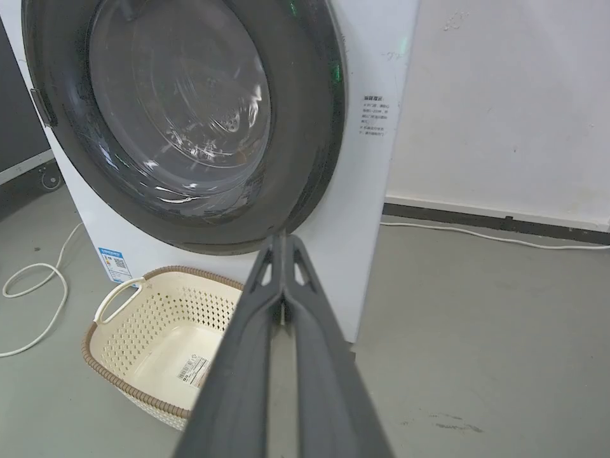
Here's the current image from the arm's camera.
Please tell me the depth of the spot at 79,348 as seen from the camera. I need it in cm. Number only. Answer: 62.0
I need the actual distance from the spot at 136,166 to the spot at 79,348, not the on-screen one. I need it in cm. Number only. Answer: 42.8
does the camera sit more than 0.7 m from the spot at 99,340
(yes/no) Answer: No.
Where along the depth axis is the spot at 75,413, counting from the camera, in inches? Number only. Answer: 20.4
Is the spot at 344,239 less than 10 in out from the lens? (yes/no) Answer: No.
